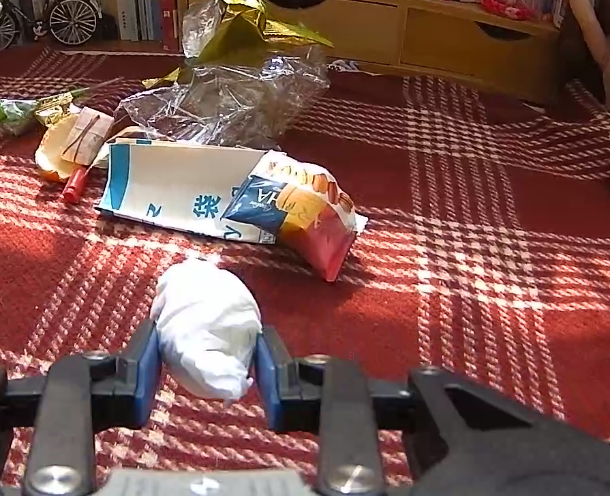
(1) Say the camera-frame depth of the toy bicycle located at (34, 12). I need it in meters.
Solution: 0.536 meters
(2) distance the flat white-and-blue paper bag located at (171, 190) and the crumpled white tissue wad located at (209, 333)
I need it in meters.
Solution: 0.208 meters
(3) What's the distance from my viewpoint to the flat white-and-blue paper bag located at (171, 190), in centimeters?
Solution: 31.9 centimeters
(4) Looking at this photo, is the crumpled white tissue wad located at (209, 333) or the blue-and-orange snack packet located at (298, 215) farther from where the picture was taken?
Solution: The blue-and-orange snack packet
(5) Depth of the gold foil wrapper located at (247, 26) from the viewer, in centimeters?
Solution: 35.6 centimeters
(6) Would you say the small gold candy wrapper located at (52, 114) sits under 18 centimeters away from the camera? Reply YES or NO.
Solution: NO
